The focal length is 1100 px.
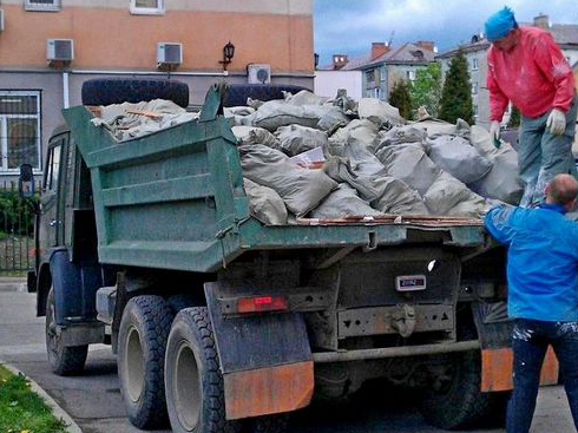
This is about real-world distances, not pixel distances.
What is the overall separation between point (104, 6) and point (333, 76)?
3038cm

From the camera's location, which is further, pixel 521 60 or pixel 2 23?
pixel 2 23

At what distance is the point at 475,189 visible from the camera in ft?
24.6

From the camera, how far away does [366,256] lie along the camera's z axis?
686cm

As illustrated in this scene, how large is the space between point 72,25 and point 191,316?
68.1ft

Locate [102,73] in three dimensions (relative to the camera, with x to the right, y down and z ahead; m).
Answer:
(-4.54, -3.47, 26.80)

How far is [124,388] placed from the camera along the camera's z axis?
28.0ft

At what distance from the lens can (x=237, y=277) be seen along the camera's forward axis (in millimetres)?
6763

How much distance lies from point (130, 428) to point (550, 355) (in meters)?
3.18

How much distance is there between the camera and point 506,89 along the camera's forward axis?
24.7 ft

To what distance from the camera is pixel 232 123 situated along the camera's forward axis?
696 cm

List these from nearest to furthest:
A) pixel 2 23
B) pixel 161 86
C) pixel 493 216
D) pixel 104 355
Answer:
1. pixel 493 216
2. pixel 161 86
3. pixel 104 355
4. pixel 2 23

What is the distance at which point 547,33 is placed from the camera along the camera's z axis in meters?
7.28

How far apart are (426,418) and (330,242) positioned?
2.41m

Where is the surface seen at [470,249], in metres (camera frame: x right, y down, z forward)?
(1.16, 0.21, 7.01)

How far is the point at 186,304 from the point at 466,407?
2096 mm

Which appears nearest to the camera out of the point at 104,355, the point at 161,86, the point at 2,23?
the point at 161,86

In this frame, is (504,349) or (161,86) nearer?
(504,349)

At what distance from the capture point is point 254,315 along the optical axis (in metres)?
6.79

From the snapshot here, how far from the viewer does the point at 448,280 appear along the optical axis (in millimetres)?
7251

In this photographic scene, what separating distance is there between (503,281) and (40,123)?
68.0ft

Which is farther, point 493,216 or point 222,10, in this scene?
point 222,10

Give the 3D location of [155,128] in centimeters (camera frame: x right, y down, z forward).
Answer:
(-100, -66, 821)
